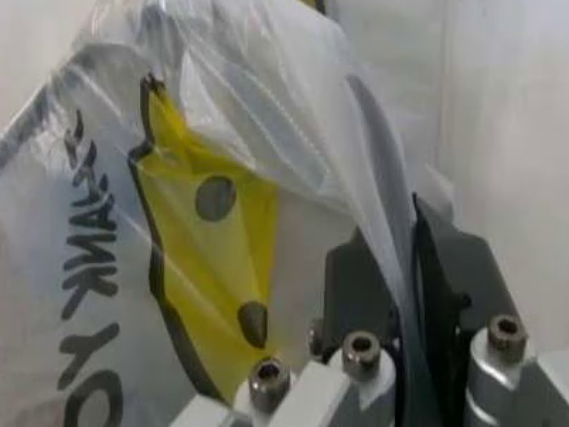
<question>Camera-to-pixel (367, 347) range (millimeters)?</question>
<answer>90</answer>
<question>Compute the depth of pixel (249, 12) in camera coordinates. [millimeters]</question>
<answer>146</answer>
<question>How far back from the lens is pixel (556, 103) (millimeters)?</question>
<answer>291</answer>
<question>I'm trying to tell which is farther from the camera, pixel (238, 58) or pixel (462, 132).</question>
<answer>pixel (462, 132)</answer>
